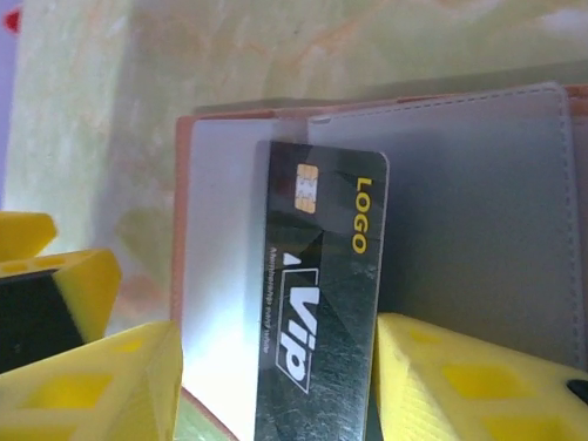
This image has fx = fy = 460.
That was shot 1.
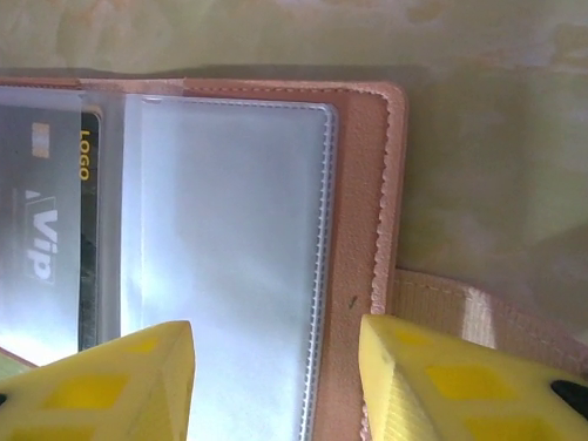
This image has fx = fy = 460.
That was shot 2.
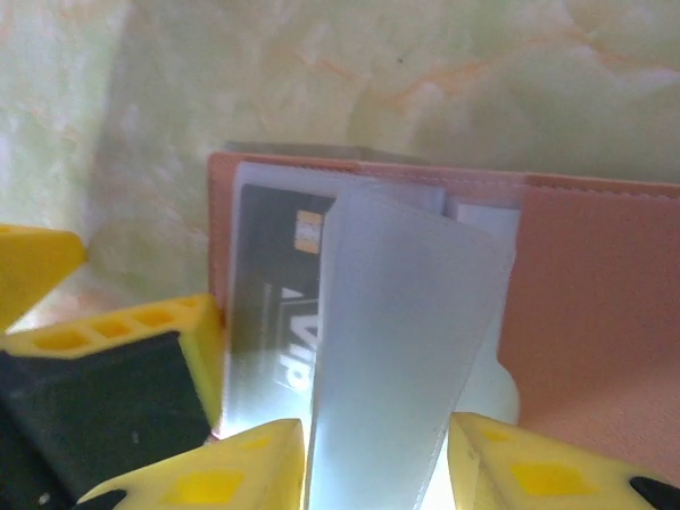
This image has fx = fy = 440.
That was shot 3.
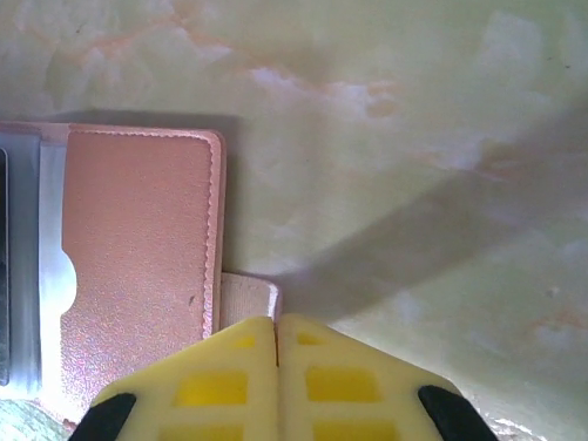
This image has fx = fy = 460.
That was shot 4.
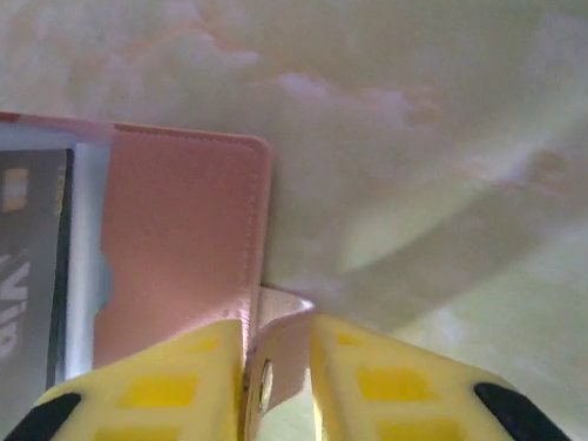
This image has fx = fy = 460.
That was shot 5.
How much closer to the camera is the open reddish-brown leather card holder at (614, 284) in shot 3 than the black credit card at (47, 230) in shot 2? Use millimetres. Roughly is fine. 61 mm
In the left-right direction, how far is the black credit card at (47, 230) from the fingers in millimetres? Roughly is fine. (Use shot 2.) Left: 74 mm
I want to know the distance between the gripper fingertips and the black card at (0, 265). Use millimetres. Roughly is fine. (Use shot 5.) 79 mm
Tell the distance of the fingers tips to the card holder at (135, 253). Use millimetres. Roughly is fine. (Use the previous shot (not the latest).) 62 mm
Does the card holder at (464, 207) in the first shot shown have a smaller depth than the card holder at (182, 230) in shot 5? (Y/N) Y
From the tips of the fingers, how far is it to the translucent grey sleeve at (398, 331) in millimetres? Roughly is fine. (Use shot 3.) 24 mm
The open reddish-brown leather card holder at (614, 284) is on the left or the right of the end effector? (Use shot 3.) Right
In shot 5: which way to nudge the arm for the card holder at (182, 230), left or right Left
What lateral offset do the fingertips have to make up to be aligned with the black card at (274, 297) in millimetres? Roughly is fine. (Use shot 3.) Left: 29 mm
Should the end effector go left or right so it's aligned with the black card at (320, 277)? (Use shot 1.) Right
